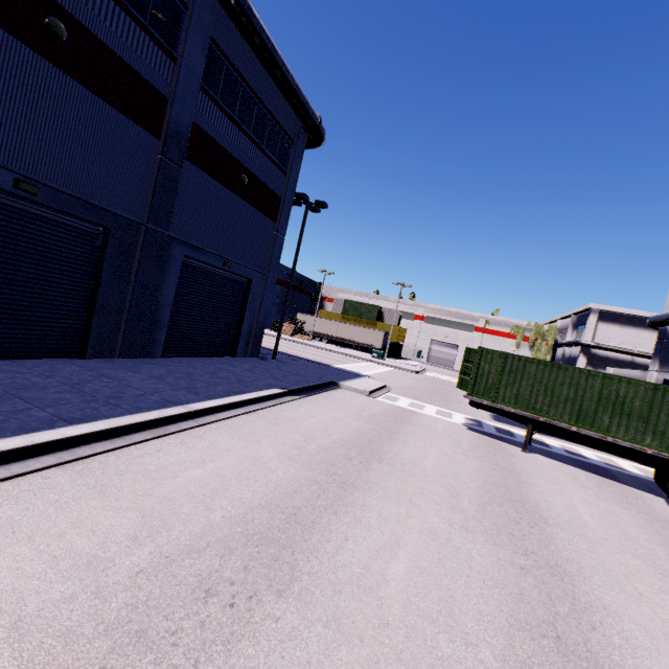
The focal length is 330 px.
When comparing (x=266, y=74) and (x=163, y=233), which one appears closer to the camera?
(x=163, y=233)

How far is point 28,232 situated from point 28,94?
11.3ft

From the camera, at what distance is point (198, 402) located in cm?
913

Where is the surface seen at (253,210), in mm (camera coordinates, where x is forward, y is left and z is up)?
(17297, 4189, 6405)

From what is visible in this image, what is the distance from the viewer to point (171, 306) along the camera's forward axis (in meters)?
13.9

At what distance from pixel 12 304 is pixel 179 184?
264 inches

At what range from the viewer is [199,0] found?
38.9 feet

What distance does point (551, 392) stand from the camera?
1253 centimetres

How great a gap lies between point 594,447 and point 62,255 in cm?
1874

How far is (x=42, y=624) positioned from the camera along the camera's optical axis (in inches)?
116

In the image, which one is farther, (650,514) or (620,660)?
(650,514)

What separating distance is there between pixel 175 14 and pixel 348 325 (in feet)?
142

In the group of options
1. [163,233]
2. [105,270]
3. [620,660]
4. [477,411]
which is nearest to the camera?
[620,660]

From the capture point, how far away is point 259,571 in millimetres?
4109

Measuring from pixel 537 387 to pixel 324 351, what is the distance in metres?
26.9

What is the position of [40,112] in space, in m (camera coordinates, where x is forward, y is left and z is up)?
(8.73, 7.68, 5.79)

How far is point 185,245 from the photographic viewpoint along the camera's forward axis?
45.5 feet

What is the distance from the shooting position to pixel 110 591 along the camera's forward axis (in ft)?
11.2

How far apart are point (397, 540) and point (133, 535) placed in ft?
12.5

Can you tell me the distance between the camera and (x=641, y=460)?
36.6 feet

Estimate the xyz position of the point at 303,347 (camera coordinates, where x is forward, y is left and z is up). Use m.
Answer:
(37.41, 3.45, -1.46)

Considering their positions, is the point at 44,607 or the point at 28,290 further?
the point at 28,290

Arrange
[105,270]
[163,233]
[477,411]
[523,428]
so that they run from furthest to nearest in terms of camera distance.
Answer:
1. [477,411]
2. [523,428]
3. [163,233]
4. [105,270]
